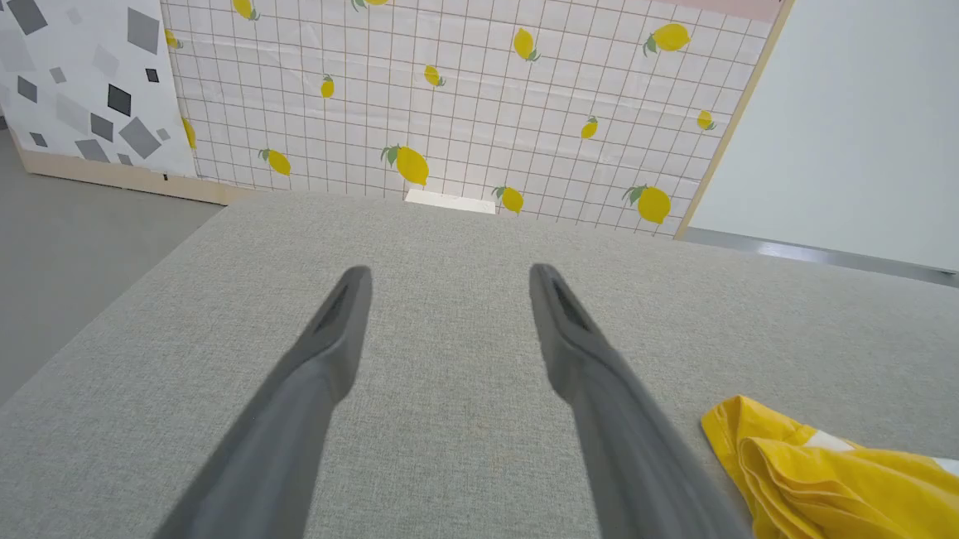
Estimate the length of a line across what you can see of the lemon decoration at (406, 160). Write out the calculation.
Real span ≈ 11.8 cm
Edge pixels: (389, 146), (427, 178)
Apparent span = √((427 - 389)² + (178 - 146)²) = 50 px
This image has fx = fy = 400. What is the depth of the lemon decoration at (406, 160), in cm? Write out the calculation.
Distance = focal length · real span / apparent span = 400 · 11.8 / 50 = 94.4 cm
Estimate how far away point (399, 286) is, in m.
0.34
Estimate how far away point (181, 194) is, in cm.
110.4
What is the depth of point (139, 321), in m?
0.30
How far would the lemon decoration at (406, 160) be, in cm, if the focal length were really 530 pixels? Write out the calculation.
Distance = focal length · real span / apparent span = 530 · 11.8 / 50 = 125.1 cm
